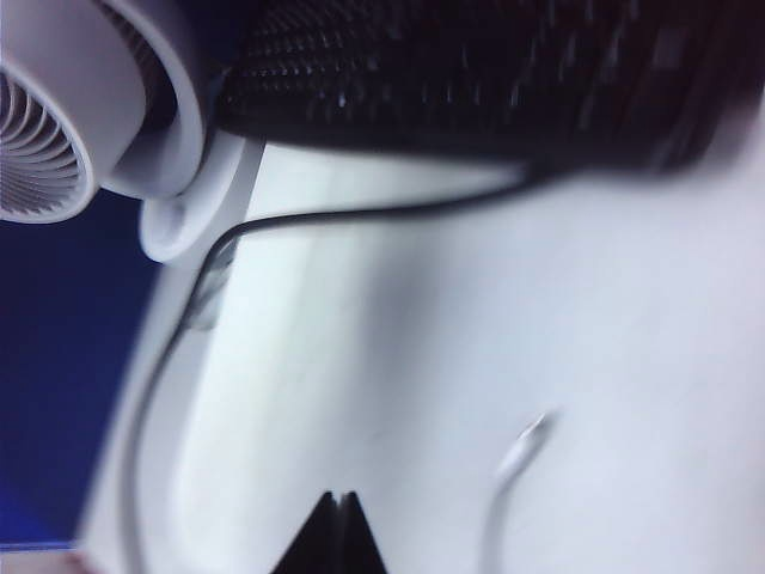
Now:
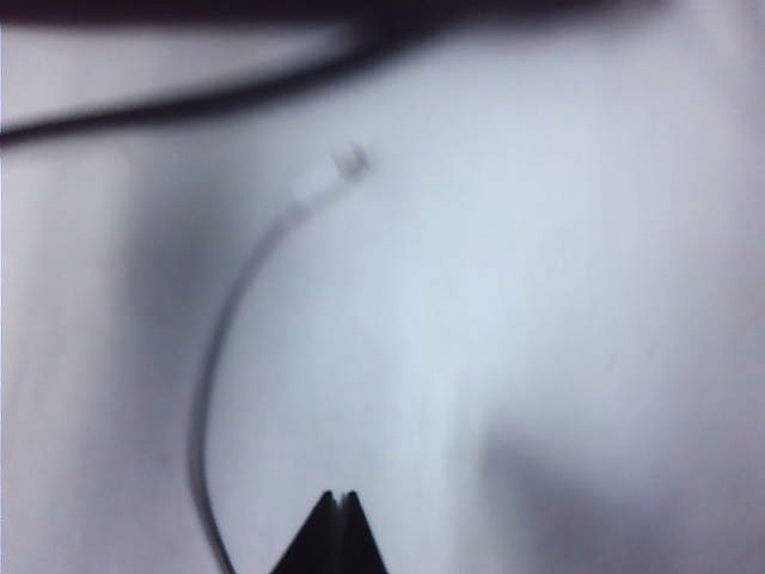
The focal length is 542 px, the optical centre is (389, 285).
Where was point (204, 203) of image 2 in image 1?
[415, 275]
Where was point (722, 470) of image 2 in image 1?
out of view
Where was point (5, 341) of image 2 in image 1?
[283, 354]
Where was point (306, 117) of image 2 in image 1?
[486, 223]
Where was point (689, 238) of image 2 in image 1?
out of view
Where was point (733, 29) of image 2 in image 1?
out of view
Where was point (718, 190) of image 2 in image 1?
out of view
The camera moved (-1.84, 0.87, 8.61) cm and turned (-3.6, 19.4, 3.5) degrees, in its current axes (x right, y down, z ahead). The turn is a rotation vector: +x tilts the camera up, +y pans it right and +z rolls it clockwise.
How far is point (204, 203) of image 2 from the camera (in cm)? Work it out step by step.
Same point in image 1: (415, 275)
Lens distortion: small
Without the rotation = (415, 275) rotated by (3.6, -19.4, -3.5) degrees = (225, 244)
Parallax in y = 244 − 203 = 41 px
Pixels from centre = 244 − 285 = -41 px
Depth = (focal length × move down − pixels from centre × move ahead) ÷ parallax = (542 × 0.87 − (-41) × 8.61) ÷ 41 = (471.54 − (-353.01)) ÷ 41 = 824.55 ÷ 41 = 20.1 cm
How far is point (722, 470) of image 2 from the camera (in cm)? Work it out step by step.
Same point in image 1: out of view, so can't triangulate
Estimated depth ≈ 11.7 cm
